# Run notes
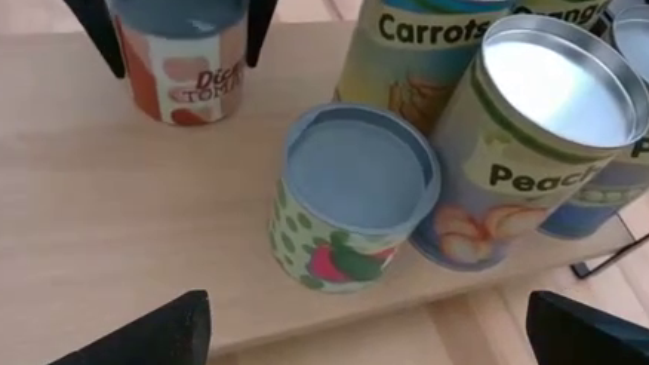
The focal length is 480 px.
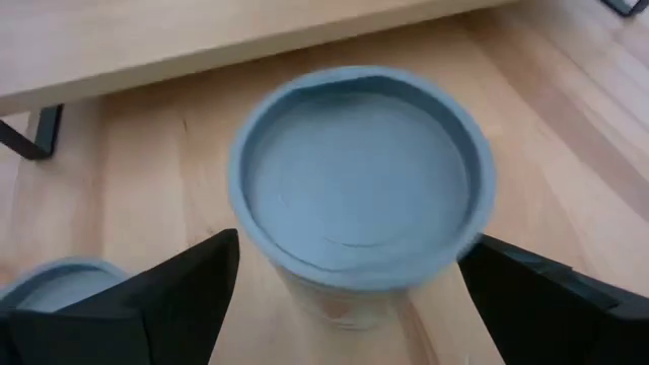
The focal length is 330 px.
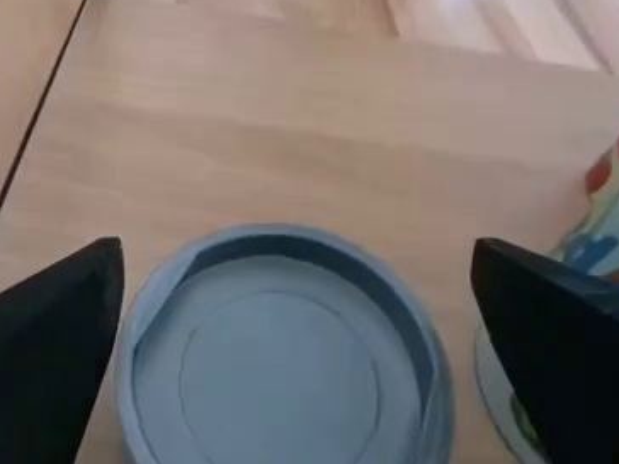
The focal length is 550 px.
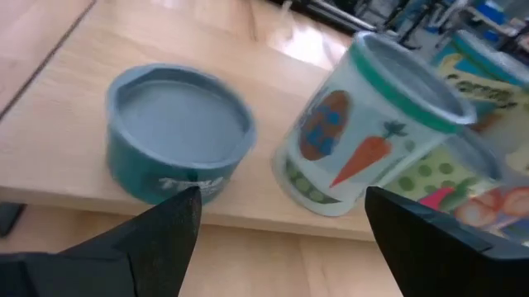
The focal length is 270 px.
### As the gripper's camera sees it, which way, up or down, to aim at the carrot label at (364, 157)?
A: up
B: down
A

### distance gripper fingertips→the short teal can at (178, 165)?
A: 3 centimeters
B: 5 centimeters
B

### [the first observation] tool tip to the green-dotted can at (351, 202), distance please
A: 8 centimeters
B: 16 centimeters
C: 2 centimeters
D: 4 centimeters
A

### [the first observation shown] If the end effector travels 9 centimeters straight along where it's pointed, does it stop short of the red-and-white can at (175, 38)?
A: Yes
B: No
A

